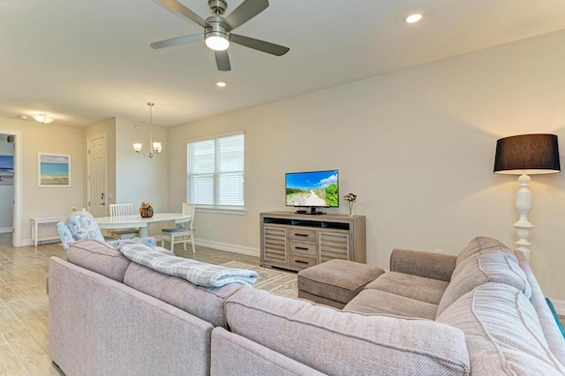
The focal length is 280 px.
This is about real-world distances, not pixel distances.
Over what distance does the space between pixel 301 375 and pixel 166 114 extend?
5608 mm

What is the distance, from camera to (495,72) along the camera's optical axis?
10.1 feet

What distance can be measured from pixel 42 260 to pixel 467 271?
588 cm

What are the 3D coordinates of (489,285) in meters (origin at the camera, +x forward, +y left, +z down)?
(1.17, -0.83, 0.39)

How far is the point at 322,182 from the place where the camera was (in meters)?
4.06

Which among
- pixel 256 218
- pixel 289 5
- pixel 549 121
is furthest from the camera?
pixel 256 218

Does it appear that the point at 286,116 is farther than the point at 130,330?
Yes

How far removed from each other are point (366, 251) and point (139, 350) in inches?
127

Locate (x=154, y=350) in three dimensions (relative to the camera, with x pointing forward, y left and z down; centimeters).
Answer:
(106, 49, 62)

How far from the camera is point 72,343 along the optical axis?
158 centimetres

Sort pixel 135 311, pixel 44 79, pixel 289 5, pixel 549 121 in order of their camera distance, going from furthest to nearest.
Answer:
pixel 44 79 → pixel 549 121 → pixel 289 5 → pixel 135 311

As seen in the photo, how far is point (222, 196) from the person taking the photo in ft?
18.3

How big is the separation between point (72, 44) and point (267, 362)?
3494 mm

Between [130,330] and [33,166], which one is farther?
[33,166]

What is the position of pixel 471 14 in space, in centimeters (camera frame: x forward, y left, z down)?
(246, -160, -148)

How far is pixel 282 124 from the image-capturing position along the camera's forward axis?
472 centimetres

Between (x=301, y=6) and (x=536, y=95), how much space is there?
8.19 ft

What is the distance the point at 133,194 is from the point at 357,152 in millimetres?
4666

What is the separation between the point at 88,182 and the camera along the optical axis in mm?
6426

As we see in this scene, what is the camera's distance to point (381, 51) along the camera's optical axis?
3.11 metres

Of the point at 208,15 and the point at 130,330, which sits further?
the point at 208,15

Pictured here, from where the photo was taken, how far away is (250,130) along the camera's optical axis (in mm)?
5103

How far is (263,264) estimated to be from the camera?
4357 millimetres
